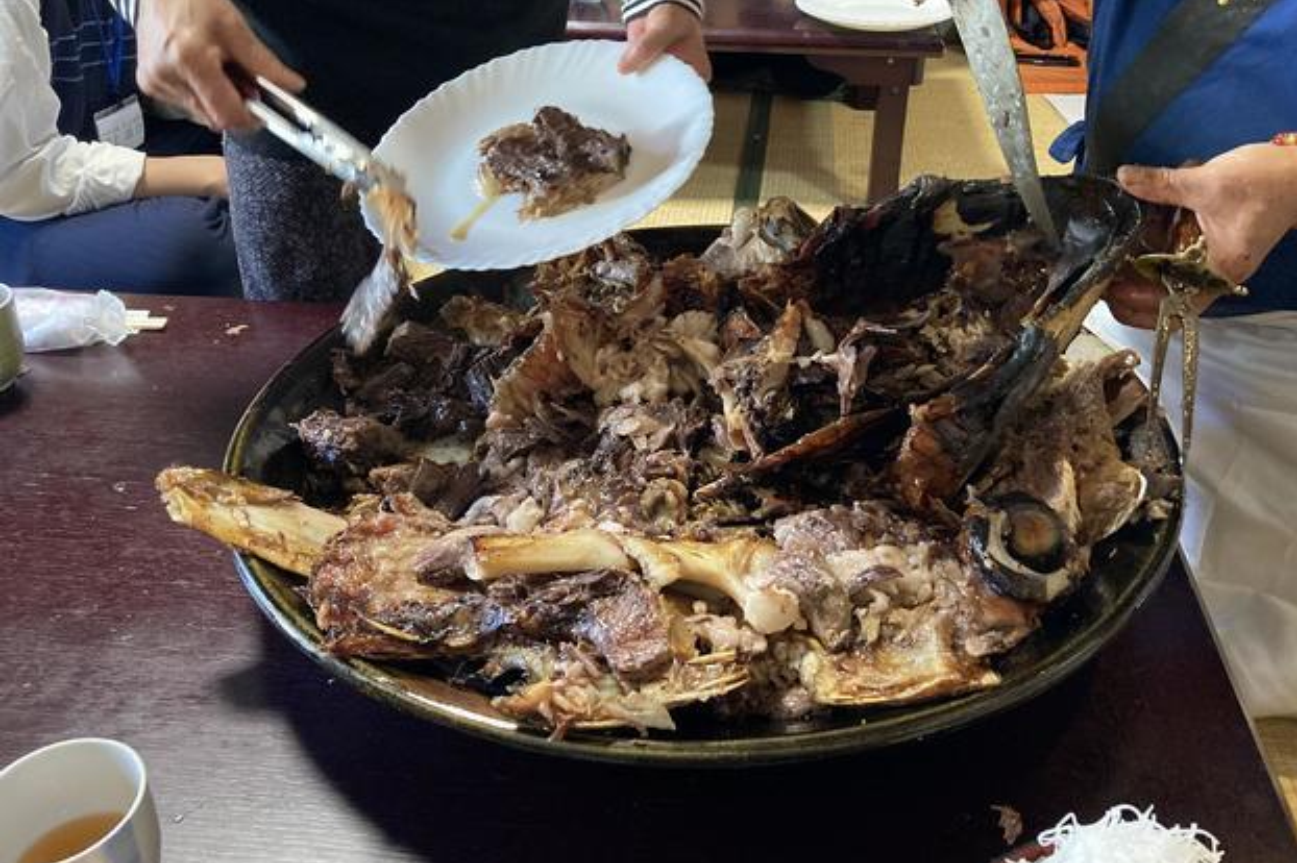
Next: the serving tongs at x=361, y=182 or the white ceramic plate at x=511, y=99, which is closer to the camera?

The serving tongs.

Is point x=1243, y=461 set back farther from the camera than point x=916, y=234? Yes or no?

Yes.

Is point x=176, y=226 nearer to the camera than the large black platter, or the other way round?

The large black platter.

